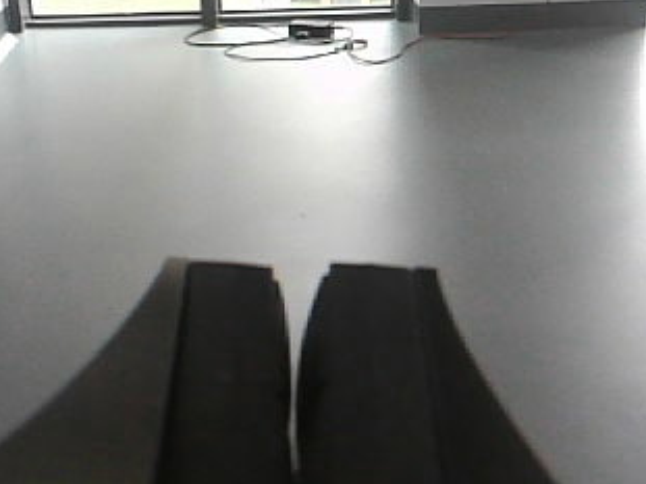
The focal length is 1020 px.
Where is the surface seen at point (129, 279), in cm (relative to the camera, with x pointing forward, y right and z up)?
(205.3, -38.5, -7.4)

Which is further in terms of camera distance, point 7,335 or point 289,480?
point 7,335

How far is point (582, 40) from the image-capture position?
349.1 centimetres

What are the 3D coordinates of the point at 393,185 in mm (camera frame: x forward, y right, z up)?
(2427, 168, 133)

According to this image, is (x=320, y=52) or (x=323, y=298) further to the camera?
(x=320, y=52)

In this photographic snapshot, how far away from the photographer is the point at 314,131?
278.1 cm

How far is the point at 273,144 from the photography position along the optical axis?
105.92 inches

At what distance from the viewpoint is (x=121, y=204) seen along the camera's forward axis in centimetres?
237.8

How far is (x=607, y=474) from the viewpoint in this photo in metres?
1.52

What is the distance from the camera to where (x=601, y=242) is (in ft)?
7.05

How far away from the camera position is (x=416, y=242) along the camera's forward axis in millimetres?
2167

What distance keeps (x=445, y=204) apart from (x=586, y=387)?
71.5 cm

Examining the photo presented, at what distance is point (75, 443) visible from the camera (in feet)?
0.28

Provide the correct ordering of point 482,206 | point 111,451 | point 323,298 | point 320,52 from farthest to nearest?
point 320,52, point 482,206, point 323,298, point 111,451

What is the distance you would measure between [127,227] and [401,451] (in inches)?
87.17

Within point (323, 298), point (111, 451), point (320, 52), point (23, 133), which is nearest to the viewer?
point (111, 451)

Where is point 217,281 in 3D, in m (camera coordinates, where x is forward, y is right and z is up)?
(0.114, -0.012, -0.004)

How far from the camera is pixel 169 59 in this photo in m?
3.47

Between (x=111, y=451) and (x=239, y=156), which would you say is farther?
(x=239, y=156)

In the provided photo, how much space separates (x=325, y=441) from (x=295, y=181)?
7.822 feet

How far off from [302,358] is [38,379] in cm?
172.3

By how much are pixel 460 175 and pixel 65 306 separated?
1.01m

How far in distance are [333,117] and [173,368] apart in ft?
9.22
